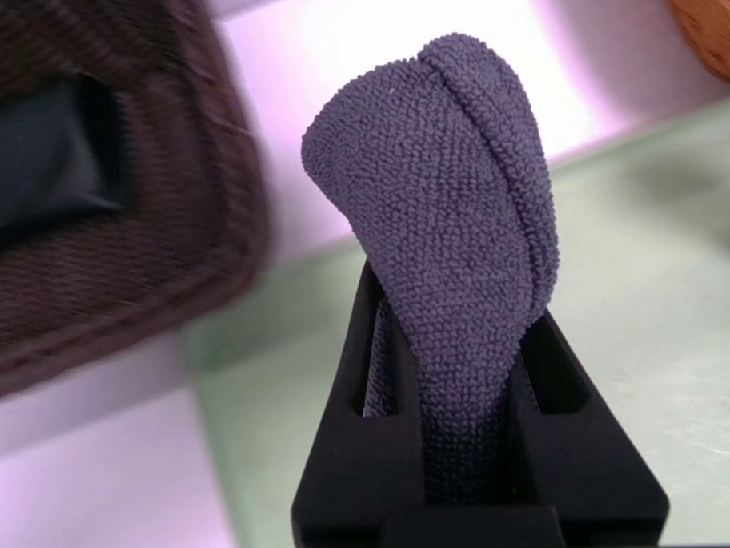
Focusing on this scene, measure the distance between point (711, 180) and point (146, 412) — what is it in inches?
13.25

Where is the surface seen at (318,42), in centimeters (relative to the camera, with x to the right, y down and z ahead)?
(-2.8, -14.3, 32.2)

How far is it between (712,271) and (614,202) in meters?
0.06

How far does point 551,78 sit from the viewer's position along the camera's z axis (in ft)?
0.95

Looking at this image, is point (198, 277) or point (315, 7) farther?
point (315, 7)

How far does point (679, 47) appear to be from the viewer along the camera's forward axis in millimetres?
279

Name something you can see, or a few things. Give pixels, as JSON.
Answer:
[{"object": "folded grey cloth", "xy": [443, 199]}]

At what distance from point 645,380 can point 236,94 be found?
0.23 meters

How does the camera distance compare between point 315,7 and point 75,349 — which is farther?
point 315,7

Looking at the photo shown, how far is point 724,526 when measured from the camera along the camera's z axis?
236 mm

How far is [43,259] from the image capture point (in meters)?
0.31

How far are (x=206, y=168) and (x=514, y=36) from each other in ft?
0.64

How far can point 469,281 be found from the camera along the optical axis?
3.30 inches

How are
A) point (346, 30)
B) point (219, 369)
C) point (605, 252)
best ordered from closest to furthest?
point (605, 252) → point (219, 369) → point (346, 30)

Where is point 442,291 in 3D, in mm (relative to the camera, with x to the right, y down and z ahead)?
(13, 3, 85)

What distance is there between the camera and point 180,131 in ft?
1.01

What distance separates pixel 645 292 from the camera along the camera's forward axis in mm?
260

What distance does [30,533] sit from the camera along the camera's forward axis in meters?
0.30
